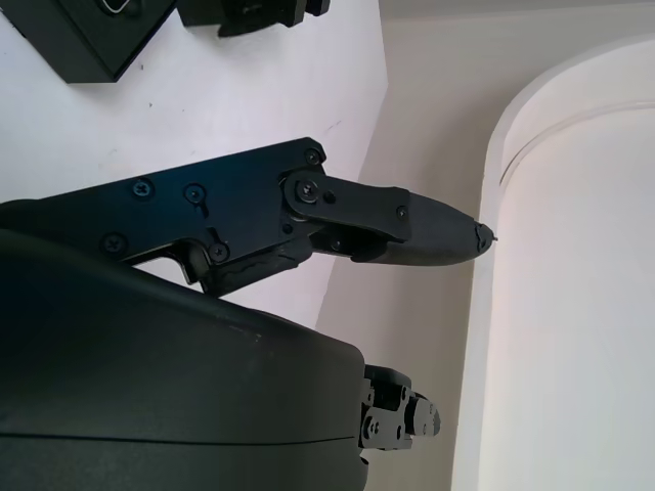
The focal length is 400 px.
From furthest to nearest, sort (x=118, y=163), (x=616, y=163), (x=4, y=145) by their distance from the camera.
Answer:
(x=616, y=163)
(x=118, y=163)
(x=4, y=145)

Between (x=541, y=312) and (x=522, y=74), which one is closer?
(x=541, y=312)

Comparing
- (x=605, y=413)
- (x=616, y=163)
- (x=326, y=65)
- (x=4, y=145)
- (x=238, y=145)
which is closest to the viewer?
(x=4, y=145)

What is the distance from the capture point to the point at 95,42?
211 millimetres

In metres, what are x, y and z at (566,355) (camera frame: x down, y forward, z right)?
(0.235, 0.856, 0.495)

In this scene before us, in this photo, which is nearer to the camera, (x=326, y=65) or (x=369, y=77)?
(x=326, y=65)

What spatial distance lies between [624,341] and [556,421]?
0.738 ft

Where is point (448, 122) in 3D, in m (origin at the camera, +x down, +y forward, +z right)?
(-0.358, 1.156, 0.325)

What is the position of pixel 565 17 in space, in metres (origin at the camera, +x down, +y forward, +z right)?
(-0.692, 1.205, 0.695)

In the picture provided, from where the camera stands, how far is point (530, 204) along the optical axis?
1053mm

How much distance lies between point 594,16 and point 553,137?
0.418m

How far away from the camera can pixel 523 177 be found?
3.595 ft

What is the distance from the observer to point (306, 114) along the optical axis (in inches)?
22.93

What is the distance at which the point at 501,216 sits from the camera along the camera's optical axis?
3.488 ft

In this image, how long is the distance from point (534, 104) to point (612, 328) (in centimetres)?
58.2

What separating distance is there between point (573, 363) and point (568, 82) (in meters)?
0.709

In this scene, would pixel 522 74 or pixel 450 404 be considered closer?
pixel 450 404

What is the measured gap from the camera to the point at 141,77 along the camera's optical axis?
0.962ft

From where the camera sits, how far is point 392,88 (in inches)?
47.29

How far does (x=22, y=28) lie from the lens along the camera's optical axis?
0.208 m

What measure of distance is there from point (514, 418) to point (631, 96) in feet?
2.970

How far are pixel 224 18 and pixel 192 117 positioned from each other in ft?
0.284

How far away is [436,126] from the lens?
1.156 metres
